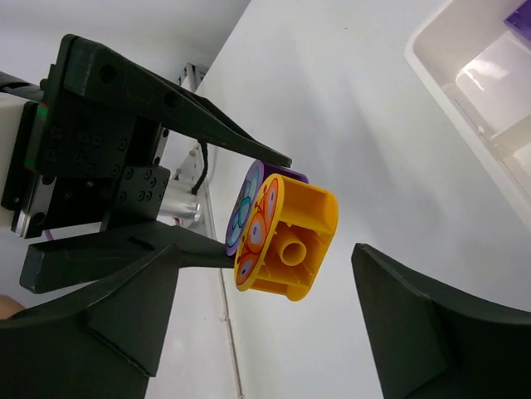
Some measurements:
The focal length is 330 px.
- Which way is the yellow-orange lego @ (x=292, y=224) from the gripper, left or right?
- Right
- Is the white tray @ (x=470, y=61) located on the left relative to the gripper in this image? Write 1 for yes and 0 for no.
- 0
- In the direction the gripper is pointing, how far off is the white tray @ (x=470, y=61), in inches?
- 6.5 inches
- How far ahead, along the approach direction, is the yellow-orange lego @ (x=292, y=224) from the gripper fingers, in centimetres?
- 1.1 centimetres
